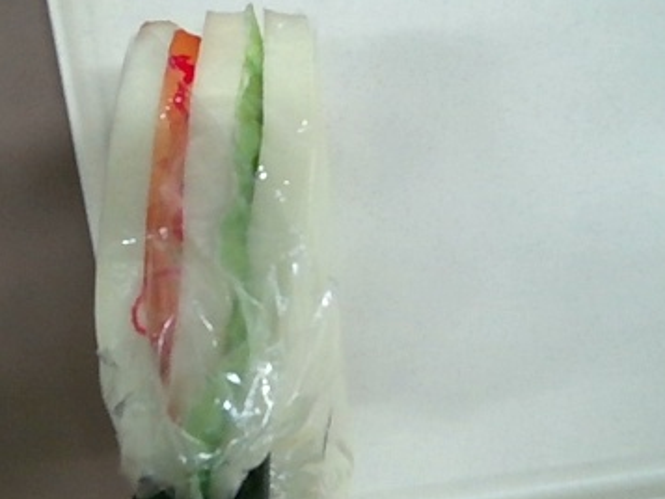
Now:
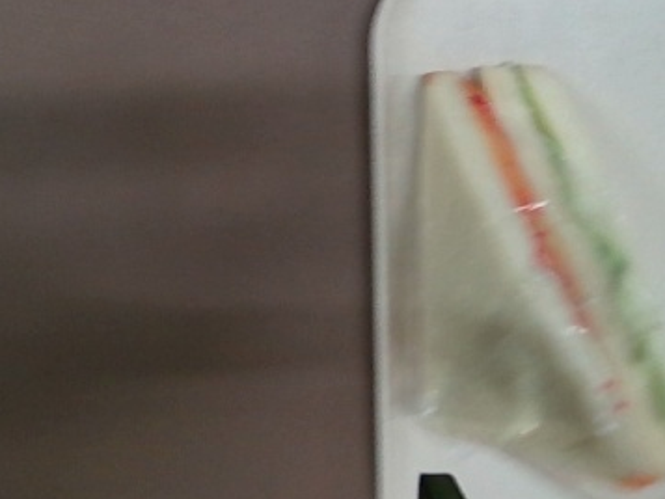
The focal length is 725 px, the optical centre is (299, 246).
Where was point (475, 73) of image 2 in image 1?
[172, 23]
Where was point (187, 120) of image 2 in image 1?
out of view
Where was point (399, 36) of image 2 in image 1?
out of view
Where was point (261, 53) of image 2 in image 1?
out of view
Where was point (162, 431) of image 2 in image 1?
out of view
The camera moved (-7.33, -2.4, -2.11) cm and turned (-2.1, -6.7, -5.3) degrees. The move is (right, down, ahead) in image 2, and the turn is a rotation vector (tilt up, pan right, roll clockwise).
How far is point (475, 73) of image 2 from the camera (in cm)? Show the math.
Match in image 1: (172, 23)
Lens distortion: small
Without the rotation = (172, 23) rotated by (2.1, 6.7, 5.3) degrees = (279, -10)
Parallax in x = 279 - 475 = -196 px
Pixels from centre = 279 - 299 = -20 px
Depth = (focal length × move right - pixels from centre × move ahead) / parallax = (725 × (-7.33) - (-20) × (-2.11)) / (-196) = (-5314.25 - 42.2) / (-196) = -5356.45 / (-196) = 27.3 cm
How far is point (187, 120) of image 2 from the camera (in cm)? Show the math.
Match in image 1: out of view, so can't triangulate
Estimated depth ≈ 28.7 cm
